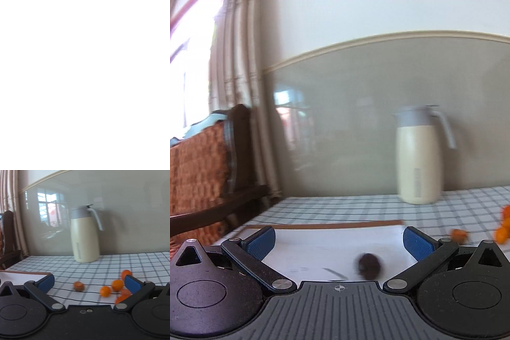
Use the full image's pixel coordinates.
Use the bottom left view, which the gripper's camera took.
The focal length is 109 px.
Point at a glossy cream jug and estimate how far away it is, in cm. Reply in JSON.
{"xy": [85, 238], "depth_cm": 49.6}
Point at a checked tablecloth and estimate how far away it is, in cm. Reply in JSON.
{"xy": [158, 264], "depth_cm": 39.3}
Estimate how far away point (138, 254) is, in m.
0.537
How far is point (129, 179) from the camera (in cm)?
47.6
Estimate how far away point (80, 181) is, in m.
0.554
